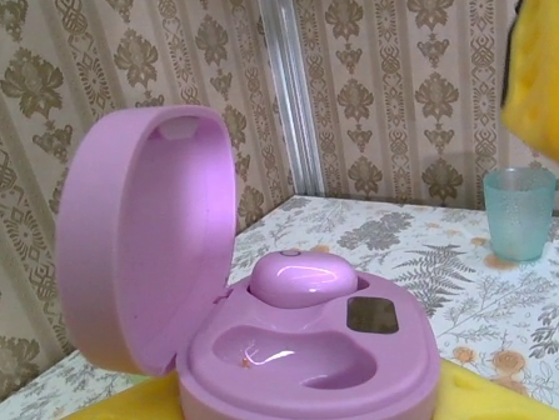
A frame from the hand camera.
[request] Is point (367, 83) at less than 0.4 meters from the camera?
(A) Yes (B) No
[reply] B
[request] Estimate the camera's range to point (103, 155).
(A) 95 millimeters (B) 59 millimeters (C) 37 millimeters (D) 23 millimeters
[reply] B
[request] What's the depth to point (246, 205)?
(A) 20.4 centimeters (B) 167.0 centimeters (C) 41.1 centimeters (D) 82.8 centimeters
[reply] D
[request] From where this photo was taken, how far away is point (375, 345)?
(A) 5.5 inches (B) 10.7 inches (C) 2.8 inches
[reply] C
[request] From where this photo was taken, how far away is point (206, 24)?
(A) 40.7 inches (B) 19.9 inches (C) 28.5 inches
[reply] C
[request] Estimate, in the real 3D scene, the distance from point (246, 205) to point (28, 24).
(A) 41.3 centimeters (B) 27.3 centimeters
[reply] A
